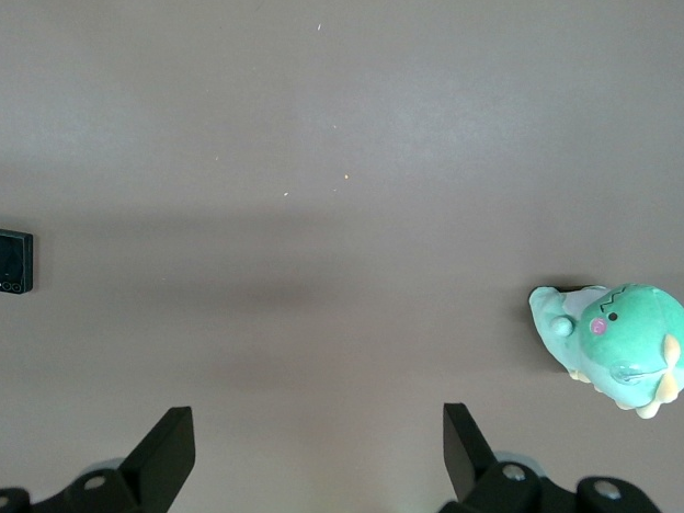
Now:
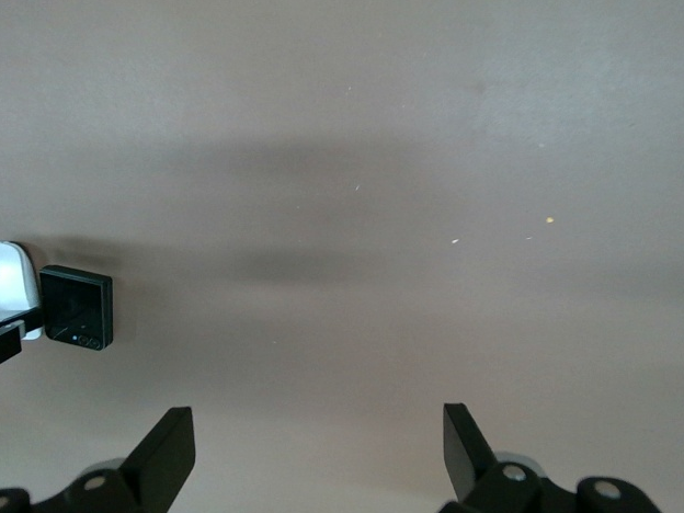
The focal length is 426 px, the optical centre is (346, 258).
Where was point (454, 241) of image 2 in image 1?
[285, 194]
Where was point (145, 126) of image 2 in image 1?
[60, 117]
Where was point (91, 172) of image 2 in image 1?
[17, 152]
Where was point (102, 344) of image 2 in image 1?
[23, 289]
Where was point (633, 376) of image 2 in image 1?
[416, 286]
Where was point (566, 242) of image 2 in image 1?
[358, 192]
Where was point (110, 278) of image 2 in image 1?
[31, 235]
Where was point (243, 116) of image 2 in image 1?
[134, 110]
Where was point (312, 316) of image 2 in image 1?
[190, 256]
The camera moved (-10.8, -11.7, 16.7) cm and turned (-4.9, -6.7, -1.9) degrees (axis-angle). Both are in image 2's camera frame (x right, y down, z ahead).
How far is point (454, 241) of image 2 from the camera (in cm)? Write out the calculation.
In image 1: (285, 194)
Lens distortion: small
Corrected for the turn = (285, 194) rotated by (4.9, 6.7, 1.9) degrees = (337, 156)
Parallax in x = 337 − 454 = -117 px
Pixels from centre = 337 − 346 = -9 px
Depth = (focal length × move right − pixels from centre × move ahead) / parallax = (426 × (-10.8) − (-9) × 16.7) / (-117) = (-4600.8 − (-150.3)) / (-117) = -4450.5 / (-117) = 38.0 cm
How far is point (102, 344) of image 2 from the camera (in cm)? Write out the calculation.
In image 1: (23, 289)
Lens distortion: small
Corrected for the turn = (23, 289) rotated by (4.9, 6.7, 1.9) degrees = (96, 242)
Parallax in y = 242 − 344 = -102 px
Pixels from centre = 242 − 258 = -16 px
Depth = (focal length × move down − pixels from centre × move ahead) / parallax = (426 × (-11.7) − (-16) × 16.7) / (-102) = (-4984.2 − (-267.2)) / (-102) = -4717 / (-102) = 46.2 cm
